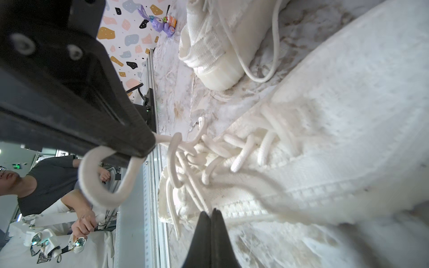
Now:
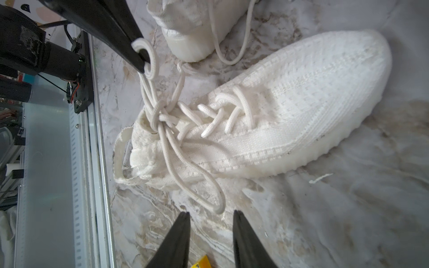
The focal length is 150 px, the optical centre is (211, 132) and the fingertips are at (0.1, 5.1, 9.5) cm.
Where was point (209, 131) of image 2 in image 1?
[237, 165]
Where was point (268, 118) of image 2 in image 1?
[318, 139]
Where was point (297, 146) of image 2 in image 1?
[381, 178]
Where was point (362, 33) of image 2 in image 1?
out of view
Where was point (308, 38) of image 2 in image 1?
[361, 17]
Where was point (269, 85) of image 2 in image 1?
[312, 94]
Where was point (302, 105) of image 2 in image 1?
[375, 112]
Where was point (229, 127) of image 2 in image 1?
[262, 158]
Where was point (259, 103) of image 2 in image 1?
[303, 120]
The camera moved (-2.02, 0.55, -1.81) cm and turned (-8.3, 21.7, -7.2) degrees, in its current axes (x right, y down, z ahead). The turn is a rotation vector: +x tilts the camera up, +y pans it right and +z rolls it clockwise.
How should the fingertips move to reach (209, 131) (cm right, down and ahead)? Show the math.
In image 1: (237, 165)
Lens distortion: small
Corrected for the turn = (237, 165) rotated by (8.3, -21.7, 7.2) degrees = (177, 142)
Shift in x = 177 - 209 = -32 px
Pixels from centre = 177 - 211 = -34 px
Depth = (focal length * move right - pixels from centre * move ahead) / shift = (150 * (-2.02) - (-34) * (-1.81)) / (-32) = (-303 - 61.54) / (-32) = -364.54 / (-32) = 11.4 cm
Right of the camera = (x - centre x) * depth / focal length = (209 - 211) * 11.4 / 150 = -0.2 cm
Down from the camera = (y - centre y) * depth / focal length = (131 - 132) * 11.4 / 150 = -0.1 cm
From the fingertips = (right, down, depth) - fingertips = (-0.2, -0.1, 11.4) - (0.1, 5.1, 9.5) = (-0.3, -5.2, 1.9) cm
Would the fingertips close on that exact spot? no
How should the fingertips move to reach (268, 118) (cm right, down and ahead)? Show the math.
In image 1: (318, 139)
Lens distortion: small
Corrected for the turn = (318, 139) rotated by (8.3, -21.7, 7.2) degrees = (248, 126)
Shift in x = 248 - 268 = -20 px
Pixels from centre = 248 - 211 = 37 px
Depth = (focal length * move right - pixels from centre * move ahead) / shift = (150 * (-2.02) - 37 * (-1.81)) / (-20) = (-303 - (-66.97)) / (-20) = -236.03 / (-20) = 11.8 cm
Right of the camera = (x - centre x) * depth / focal length = (268 - 211) * 11.8 / 150 = 4.5 cm
Down from the camera = (y - centre y) * depth / focal length = (118 - 132) * 11.8 / 150 = -1.1 cm
From the fingertips = (right, down, depth) - fingertips = (4.5, -1.1, 11.8) - (0.1, 5.1, 9.5) = (4.4, -6.2, 2.3) cm
Would the fingertips close on that exact spot? no
